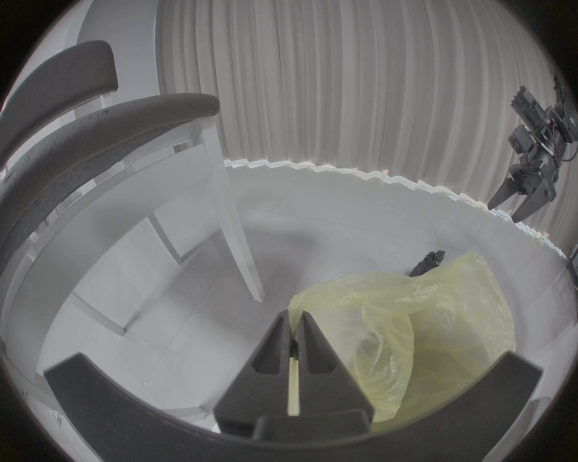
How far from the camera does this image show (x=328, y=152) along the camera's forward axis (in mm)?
1101

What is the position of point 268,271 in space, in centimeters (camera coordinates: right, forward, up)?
(-6.5, 48.3, -12.7)

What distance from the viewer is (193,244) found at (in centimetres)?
59.0

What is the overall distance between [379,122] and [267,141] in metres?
0.878

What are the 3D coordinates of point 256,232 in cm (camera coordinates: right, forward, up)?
(-13.4, 63.0, -0.4)

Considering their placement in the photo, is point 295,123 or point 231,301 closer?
point 231,301

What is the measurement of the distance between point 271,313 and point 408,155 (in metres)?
1.292

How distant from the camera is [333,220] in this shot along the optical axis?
0.669m

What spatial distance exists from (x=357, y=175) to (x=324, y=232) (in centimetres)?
73.8

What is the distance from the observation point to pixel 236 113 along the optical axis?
3.732 feet

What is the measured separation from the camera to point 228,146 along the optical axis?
133.3 centimetres

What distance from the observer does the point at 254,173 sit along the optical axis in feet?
3.889

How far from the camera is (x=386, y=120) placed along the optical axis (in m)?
0.827

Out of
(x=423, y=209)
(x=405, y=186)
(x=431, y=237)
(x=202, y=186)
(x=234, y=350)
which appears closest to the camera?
(x=234, y=350)

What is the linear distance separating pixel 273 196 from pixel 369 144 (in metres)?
0.767

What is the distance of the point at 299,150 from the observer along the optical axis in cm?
117.1

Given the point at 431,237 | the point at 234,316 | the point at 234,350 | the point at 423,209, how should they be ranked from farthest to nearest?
1. the point at 423,209
2. the point at 431,237
3. the point at 234,316
4. the point at 234,350

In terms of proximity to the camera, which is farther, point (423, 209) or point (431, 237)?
point (423, 209)

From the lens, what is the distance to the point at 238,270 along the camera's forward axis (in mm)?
492

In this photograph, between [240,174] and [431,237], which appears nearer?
[431,237]

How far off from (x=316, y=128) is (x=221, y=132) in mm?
926

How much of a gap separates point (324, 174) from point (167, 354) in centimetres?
125.5

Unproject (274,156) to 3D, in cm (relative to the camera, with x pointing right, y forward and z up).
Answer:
(-13.0, 127.0, 65.5)
